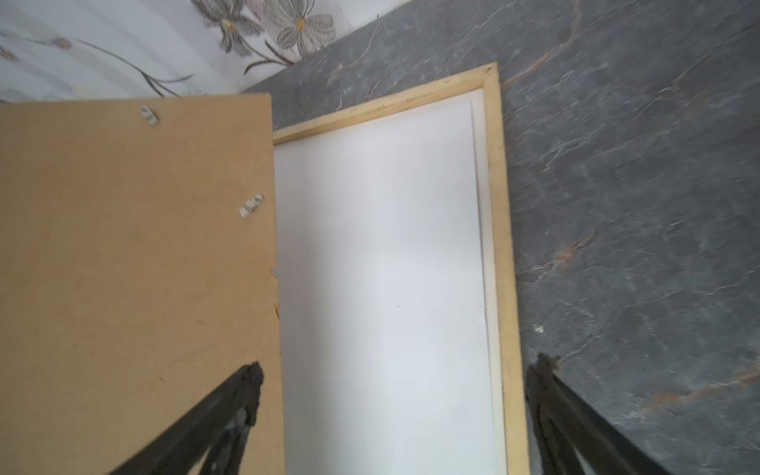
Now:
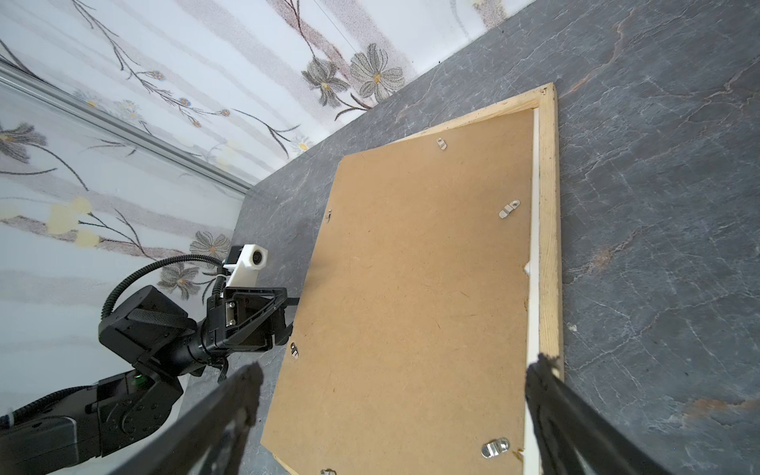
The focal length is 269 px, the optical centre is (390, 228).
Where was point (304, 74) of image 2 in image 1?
[195, 2]
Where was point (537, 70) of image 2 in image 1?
[493, 41]
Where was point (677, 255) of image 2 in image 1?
[635, 252]
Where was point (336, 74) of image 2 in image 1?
[243, 10]
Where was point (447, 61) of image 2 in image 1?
[388, 15]
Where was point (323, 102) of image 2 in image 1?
[226, 48]
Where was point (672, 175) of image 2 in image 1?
[629, 170]
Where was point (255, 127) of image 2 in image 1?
[120, 72]
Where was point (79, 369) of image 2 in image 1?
out of view
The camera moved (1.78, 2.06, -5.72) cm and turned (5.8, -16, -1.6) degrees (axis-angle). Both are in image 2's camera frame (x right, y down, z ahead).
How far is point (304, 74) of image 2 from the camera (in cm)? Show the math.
Same point in image 1: (195, 2)
Lens distortion: small, but non-square pixels can throw off triangulation
Estimated depth ≈ 53.1 cm
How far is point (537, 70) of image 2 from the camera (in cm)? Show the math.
Same point in image 1: (493, 41)
Lens distortion: small, but non-square pixels can throw off triangulation
Estimated depth ≈ 32.3 cm
